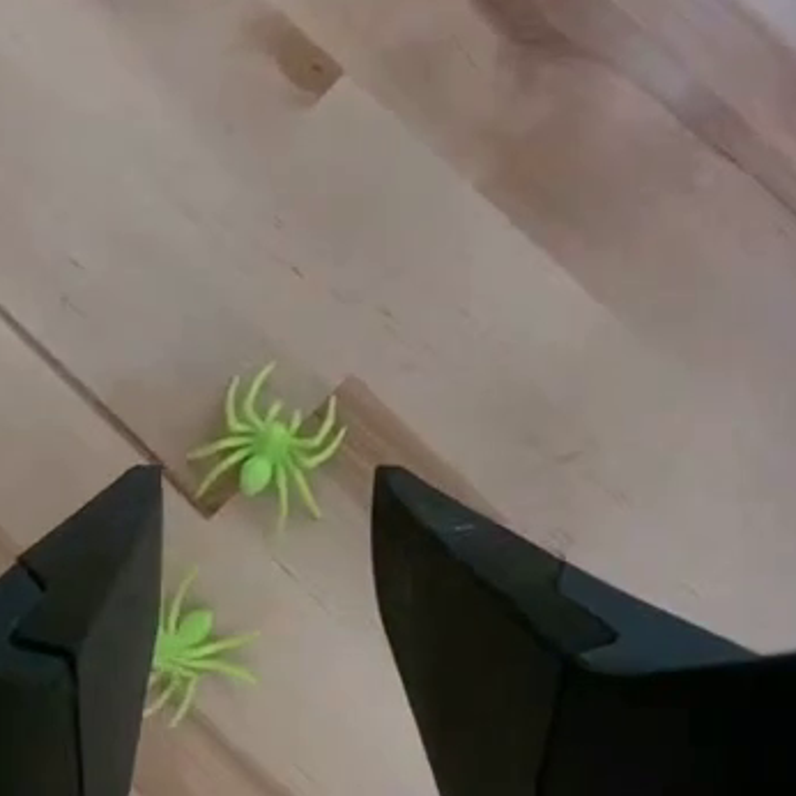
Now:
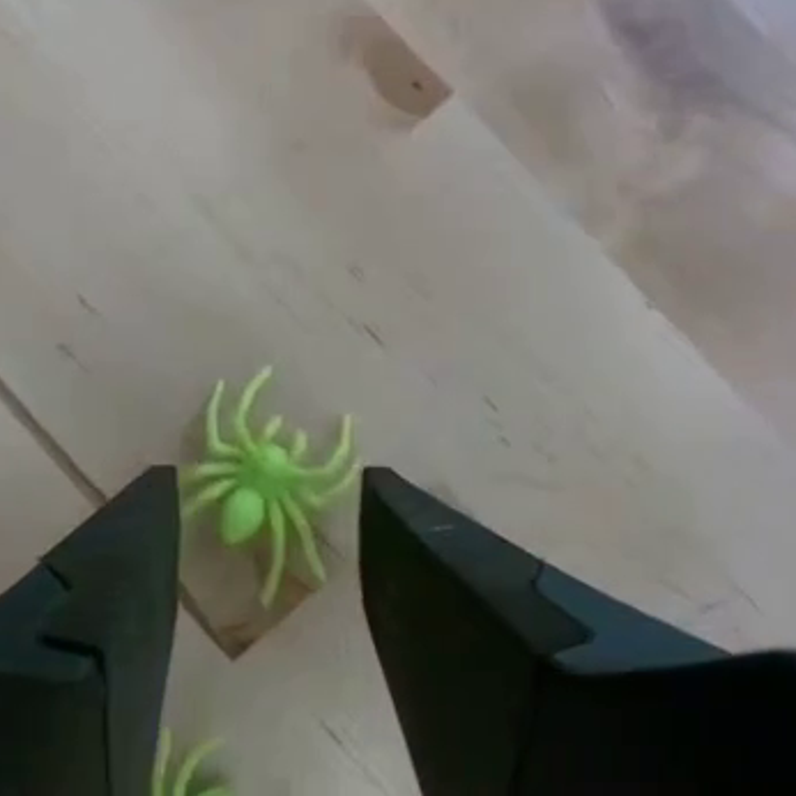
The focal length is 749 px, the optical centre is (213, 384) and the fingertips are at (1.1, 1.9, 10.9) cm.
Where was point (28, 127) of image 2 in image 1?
[25, 135]
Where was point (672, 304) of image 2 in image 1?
[533, 225]
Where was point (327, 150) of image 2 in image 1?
[250, 130]
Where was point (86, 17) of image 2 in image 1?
[58, 44]
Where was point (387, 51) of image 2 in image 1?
[291, 42]
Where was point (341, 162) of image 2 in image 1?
[261, 138]
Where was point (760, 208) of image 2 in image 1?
[601, 138]
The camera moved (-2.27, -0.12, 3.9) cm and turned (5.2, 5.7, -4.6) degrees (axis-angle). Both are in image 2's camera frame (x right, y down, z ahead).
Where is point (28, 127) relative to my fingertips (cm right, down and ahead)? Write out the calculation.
Match in image 1: (25, 135)
Lens distortion: small
Without the rotation = (25, 135) rotated by (-5.2, -5.7, 4.6) degrees = (-32, 185)
Shift in x = -32 - 28 = -60 px
Pixels from centre = -32 - 213 = -245 px
Depth = (focal length * move right - pixels from centre * move ahead) / shift = (749 * (-2.27) - (-245) * 3.9) / (-60) = (-1700.23 - (-955.5)) / (-60) = -744.73 / (-60) = 12.4 cm
Right of the camera = (x - centre x) * depth / focal length = (28 - 213) * 12.4 / 749 = -3.1 cm
Down from the camera = (y - centre y) * depth / focal length = (127 - 384) * 12.4 / 749 = -4.3 cm
Offset = (right, down, depth) - fingertips = (-3.1, -4.3, 12.4) - (1.1, 1.9, 10.9) = (-4.2, -6.2, 1.5) cm
Between the fingers? no
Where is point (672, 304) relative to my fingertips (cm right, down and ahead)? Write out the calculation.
Match in image 1: (533, 225)
Lens distortion: small
Without the rotation = (533, 225) rotated by (-5.2, -5.7, 4.6) degrees = (453, 321)
Shift in x = 453 - 672 = -219 px
Pixels from centre = 453 - 213 = 240 px
Depth = (focal length * move right - pixels from centre * move ahead) / shift = (749 * (-2.27) - 240 * 3.9) / (-219) = (-1700.23 - 936) / (-219) = -2636.23 / (-219) = 12.0 cm
Right of the camera = (x - centre x) * depth / focal length = (672 - 213) * 12.0 / 749 = 7.4 cm
Down from the camera = (y - centre y) * depth / focal length = (304 - 384) * 12.0 / 749 = -1.3 cm
Offset = (right, down, depth) - fingertips = (7.4, -1.3, 12.0) - (1.1, 1.9, 10.9) = (6.3, -3.2, 1.1) cm
Between the fingers? no
